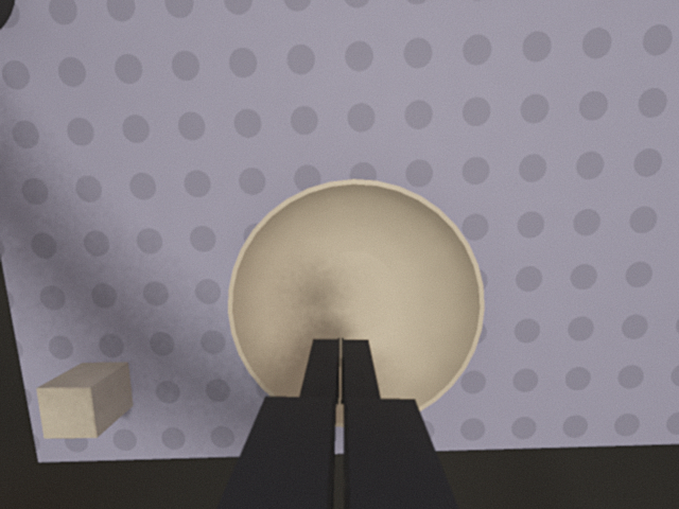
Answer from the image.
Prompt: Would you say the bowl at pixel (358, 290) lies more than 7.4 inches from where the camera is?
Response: Yes.

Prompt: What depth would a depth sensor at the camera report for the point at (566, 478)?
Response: 37.9 inches.

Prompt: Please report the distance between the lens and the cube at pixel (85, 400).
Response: 9.1 inches.

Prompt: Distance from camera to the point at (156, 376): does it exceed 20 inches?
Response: No.

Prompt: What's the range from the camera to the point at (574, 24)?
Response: 9.1 inches.

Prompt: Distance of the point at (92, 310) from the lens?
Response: 10.4 inches.

